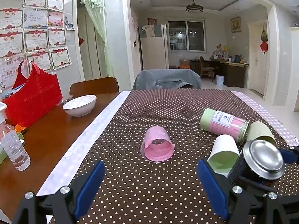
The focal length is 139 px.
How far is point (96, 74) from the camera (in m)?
2.186
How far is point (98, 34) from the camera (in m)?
1.864
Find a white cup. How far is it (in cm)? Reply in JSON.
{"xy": [224, 155], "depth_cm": 23.5}
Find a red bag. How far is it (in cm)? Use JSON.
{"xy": [33, 99], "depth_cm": 56.5}
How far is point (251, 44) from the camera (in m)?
2.583
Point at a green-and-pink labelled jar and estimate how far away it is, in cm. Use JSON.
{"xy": [224, 122], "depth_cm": 32.4}
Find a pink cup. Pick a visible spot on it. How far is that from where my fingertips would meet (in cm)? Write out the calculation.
Where the fingertips would meet: at (149, 161), depth ~ 13.1 cm
Pink cup: at (157, 146), depth ~ 30.4 cm
Forward = object depth - fingertip depth = 30.4 - 13.1 = 17.3 cm
Right of the fingertips ~ 1.7 cm
Down from the fingertips ~ 1.2 cm
Total distance = sqrt(forward**2 + right**2 + down**2) = sqrt(17.3**2 + 1.7**2 + 1.2**2) = 17.4 cm
